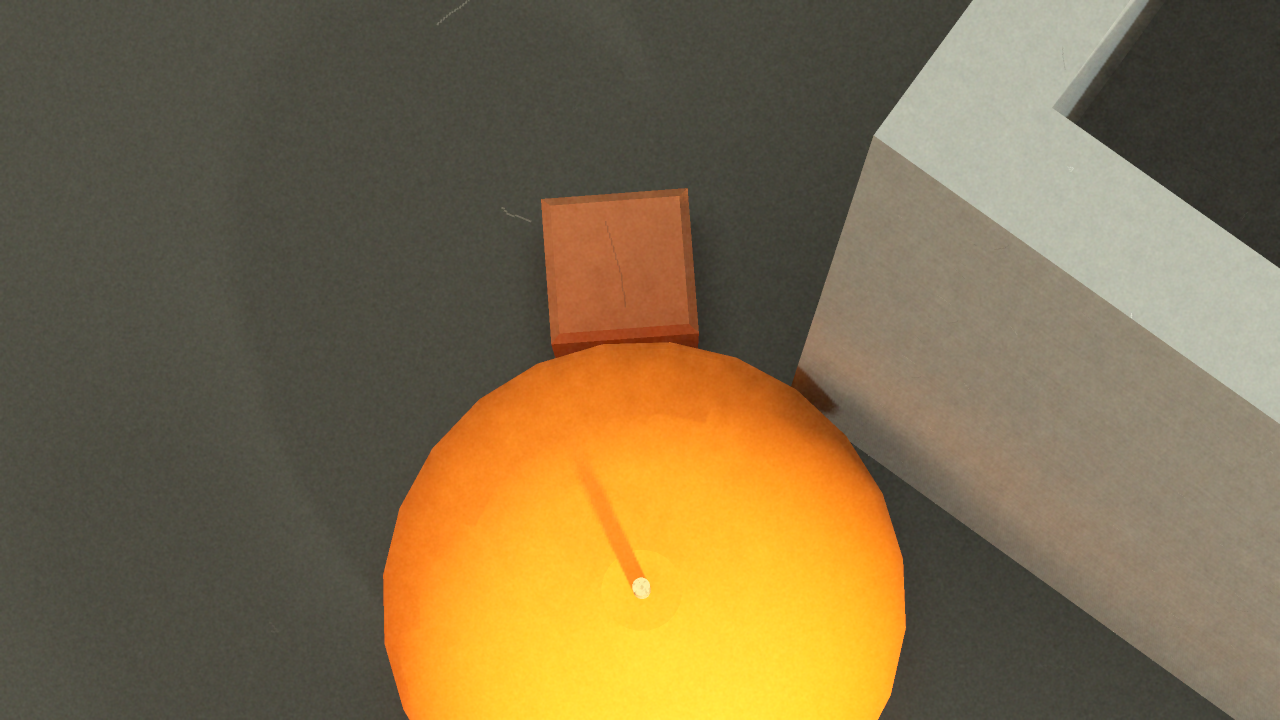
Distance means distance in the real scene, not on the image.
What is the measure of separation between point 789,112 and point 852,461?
83 mm

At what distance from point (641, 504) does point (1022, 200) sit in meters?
0.153

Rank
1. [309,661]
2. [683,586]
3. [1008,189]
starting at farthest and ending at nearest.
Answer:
[309,661], [683,586], [1008,189]

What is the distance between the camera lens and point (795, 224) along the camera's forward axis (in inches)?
20.33

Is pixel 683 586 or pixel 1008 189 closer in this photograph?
pixel 1008 189

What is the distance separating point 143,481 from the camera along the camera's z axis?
1.679ft

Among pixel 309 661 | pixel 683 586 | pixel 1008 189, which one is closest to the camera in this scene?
pixel 1008 189

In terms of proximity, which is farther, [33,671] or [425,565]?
[33,671]

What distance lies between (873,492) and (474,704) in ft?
0.227

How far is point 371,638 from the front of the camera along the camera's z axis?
20.00 inches

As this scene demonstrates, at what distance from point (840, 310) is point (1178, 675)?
13.5 centimetres

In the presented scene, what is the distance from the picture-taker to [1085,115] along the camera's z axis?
0.515 metres

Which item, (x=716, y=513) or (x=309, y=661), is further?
(x=309, y=661)

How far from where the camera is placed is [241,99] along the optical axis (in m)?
0.520

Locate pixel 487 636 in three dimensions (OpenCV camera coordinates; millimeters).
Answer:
(-22, 40, 439)

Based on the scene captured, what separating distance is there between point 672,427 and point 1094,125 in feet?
0.372

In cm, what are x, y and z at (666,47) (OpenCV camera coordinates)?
(0.5, -5.4, 52.0)

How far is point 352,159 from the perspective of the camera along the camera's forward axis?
0.519m

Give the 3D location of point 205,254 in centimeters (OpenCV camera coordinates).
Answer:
(-7.4, -1.8, 51.7)

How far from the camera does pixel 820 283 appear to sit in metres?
0.515

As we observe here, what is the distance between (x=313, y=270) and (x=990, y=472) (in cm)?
13.5

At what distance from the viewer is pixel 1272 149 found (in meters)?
0.514

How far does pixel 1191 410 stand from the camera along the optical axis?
311 mm
